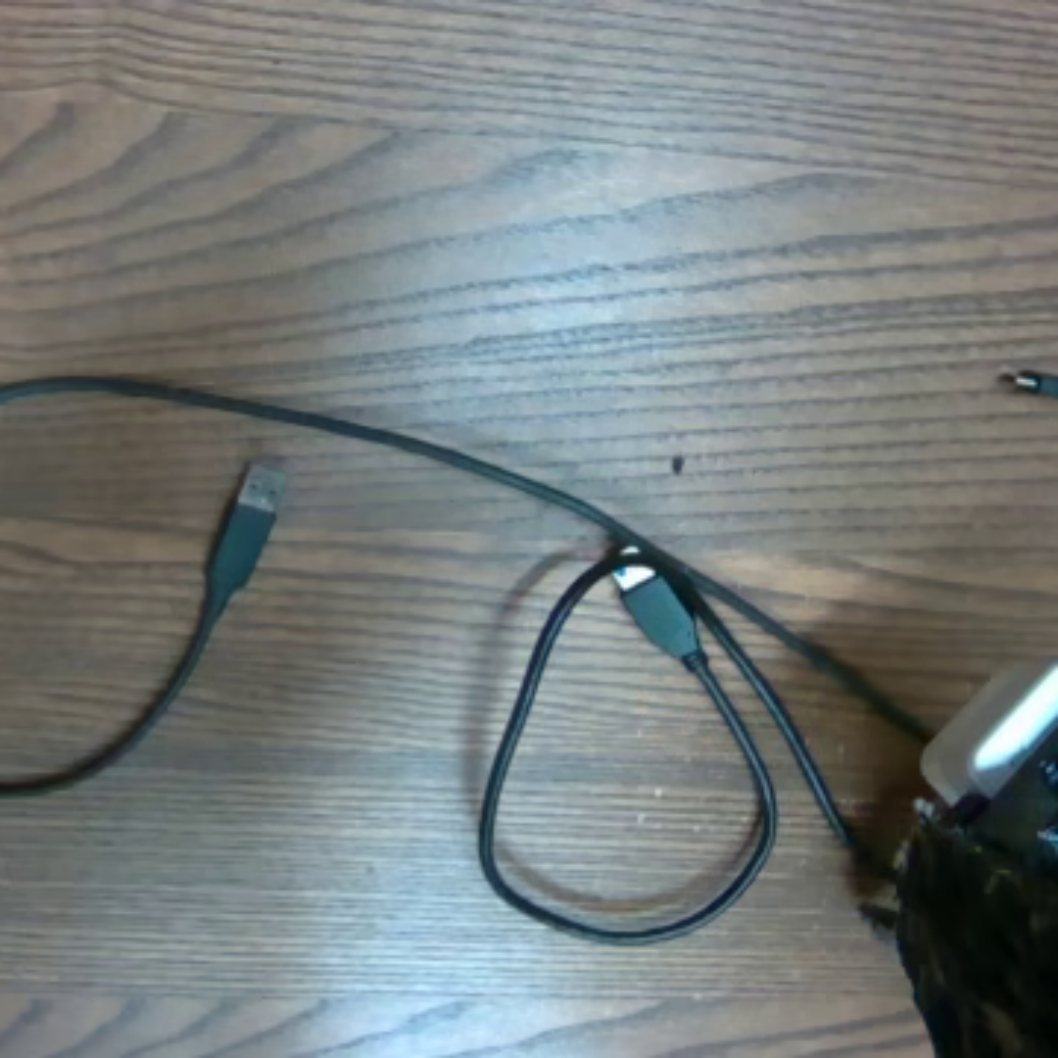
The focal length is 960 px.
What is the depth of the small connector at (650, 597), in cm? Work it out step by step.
True span ~ 4.2 cm
Edges: (621, 554), (693, 662)
Apparent span = sqrt((693 - 621)**2 + (662 - 554)**2) = 130 px
Distance from the camera = focal length * true span / apparent span = 960 * 4.2 / 130 = 31.0 cm
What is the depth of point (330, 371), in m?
0.291
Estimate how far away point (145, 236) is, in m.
0.280
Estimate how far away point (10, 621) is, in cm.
29.4
